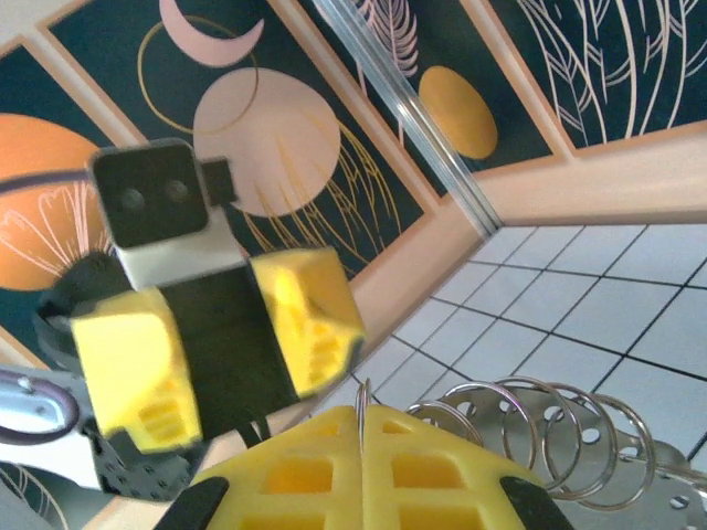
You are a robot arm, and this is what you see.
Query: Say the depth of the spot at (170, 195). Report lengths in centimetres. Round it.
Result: 19 centimetres.
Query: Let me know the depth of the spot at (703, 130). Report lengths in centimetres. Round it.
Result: 45 centimetres.
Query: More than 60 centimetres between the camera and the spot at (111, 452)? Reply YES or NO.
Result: NO.
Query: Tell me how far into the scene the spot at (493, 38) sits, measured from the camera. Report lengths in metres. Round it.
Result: 0.57 metres.
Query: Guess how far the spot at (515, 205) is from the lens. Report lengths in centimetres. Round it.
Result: 80 centimetres.
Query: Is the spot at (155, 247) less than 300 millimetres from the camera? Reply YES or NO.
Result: YES.
